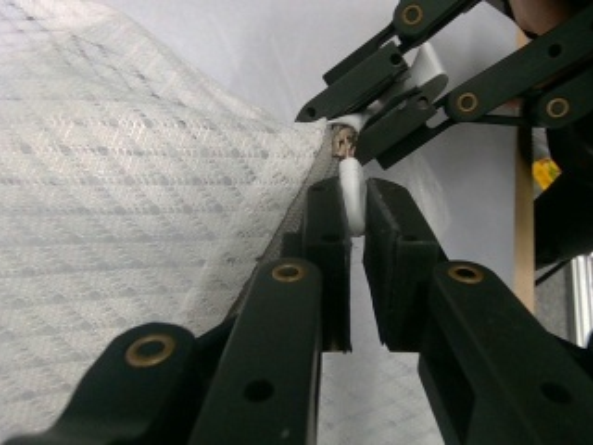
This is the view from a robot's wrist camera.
> The point at column 441, row 290 — depth?
6.6 centimeters
> Is the point at column 471, row 54 located more distant from the camera compared to the point at column 238, row 164? Write 1 for yes and 0 for no.
1
> Order the point at column 284, row 303 and the point at column 186, row 217 by distance to the camera: which is closest?
The point at column 284, row 303
> Is the camera more than 30 centimeters away from the point at column 165, row 54? Write 1 for yes and 0 for no.
0
> Does the point at column 365, row 141 lie beyond 6 centimeters of the camera? Write 1 for yes and 0 for no.
1
> what is distance between the point at column 186, row 217 and the point at column 365, row 141
6.3 centimeters
> Taking depth into account, what's the distance between the point at column 238, row 164 and the point at column 284, row 303?
8.2 centimeters
